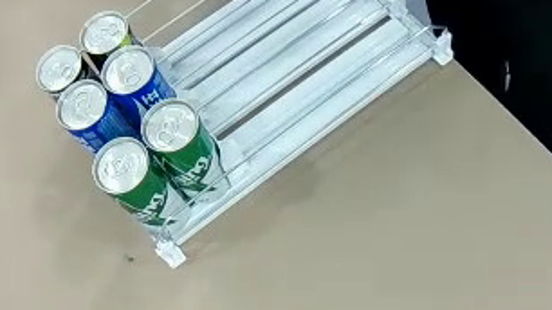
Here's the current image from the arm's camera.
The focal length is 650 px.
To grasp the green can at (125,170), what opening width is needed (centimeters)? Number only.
4.8

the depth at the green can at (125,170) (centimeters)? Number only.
53.0

